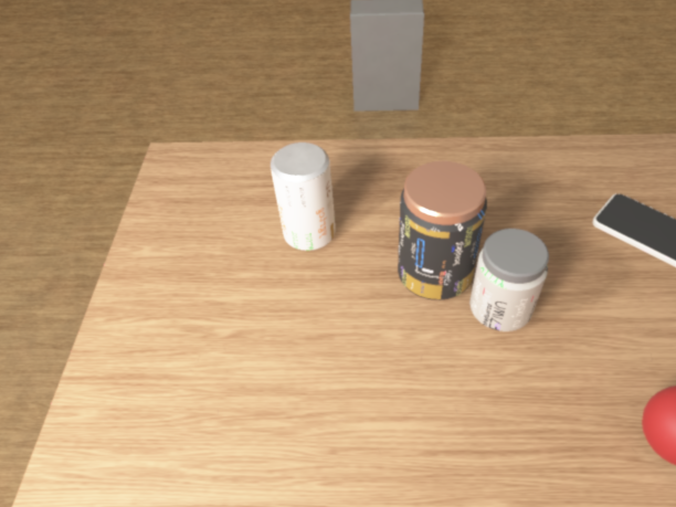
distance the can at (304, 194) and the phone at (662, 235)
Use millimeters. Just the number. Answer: 438
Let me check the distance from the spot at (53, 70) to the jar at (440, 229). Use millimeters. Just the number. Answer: 2360
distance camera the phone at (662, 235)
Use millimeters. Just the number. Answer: 692
